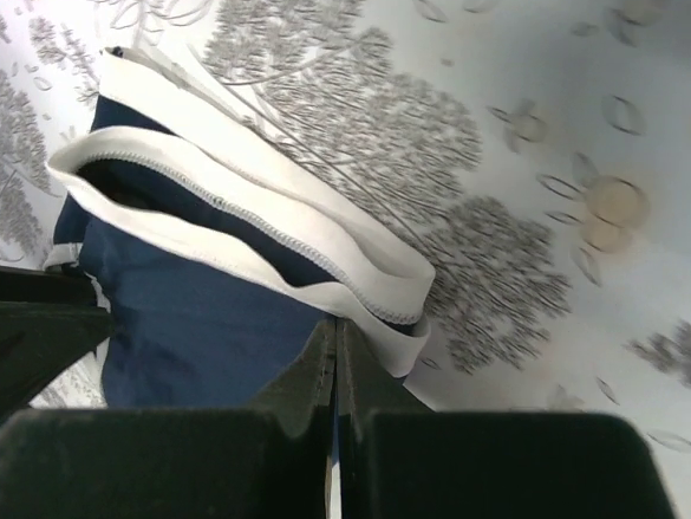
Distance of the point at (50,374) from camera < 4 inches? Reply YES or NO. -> NO.
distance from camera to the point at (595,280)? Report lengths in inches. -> 4.2 inches.
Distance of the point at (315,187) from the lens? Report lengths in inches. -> 5.4 inches.
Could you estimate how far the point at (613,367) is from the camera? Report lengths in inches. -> 4.4 inches.
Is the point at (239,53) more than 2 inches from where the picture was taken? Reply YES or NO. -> YES.
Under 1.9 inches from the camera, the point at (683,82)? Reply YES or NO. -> NO.
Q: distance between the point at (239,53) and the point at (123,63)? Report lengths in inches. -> 1.9 inches.
